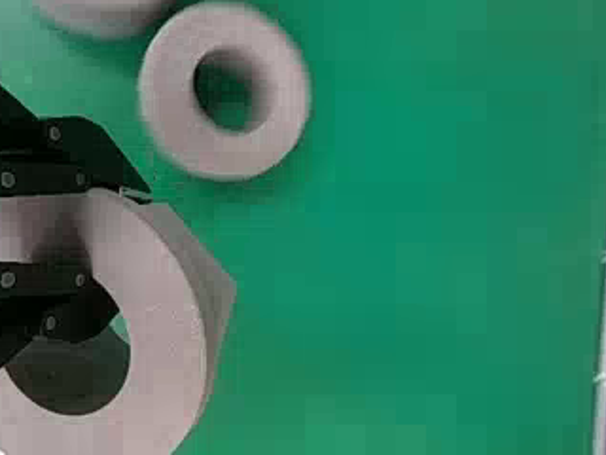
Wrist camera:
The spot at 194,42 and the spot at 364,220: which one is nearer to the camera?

spot at 194,42

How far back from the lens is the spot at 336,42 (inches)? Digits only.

12.5

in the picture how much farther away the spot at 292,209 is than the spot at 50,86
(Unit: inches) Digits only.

2.7

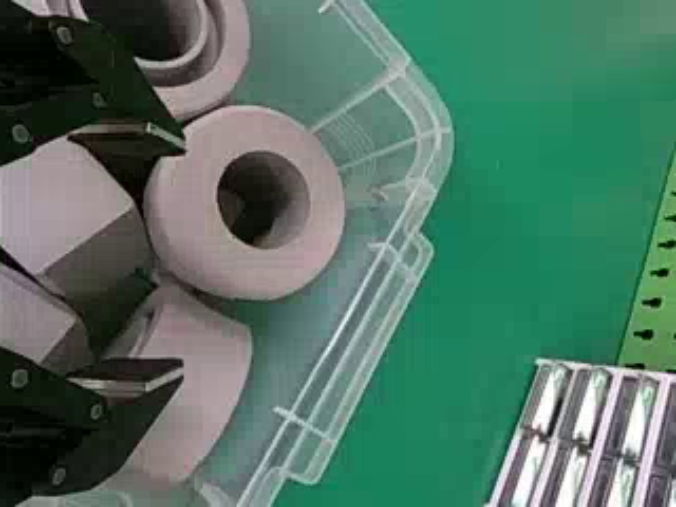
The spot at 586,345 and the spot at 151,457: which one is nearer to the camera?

spot at 151,457

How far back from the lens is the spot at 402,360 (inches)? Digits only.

15.8

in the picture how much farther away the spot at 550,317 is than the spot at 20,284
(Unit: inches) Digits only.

12.0

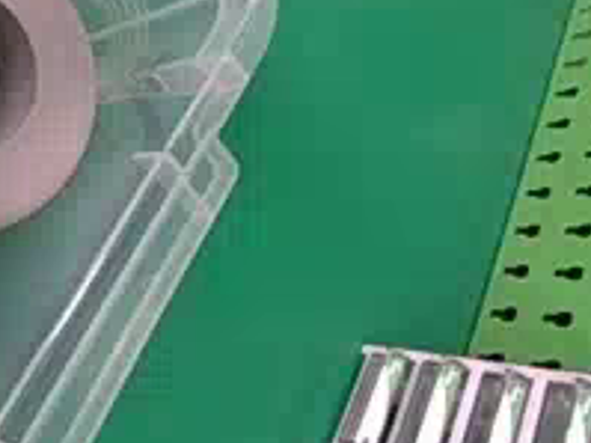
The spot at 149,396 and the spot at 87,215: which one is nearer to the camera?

spot at 87,215

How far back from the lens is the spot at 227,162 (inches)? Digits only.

8.4

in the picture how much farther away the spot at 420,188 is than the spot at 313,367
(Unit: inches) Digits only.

4.6

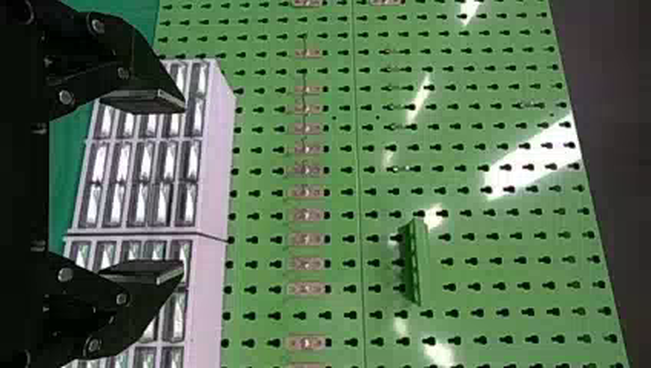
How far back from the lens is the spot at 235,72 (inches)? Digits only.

31.3

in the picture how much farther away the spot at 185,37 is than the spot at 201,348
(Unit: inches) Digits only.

11.0

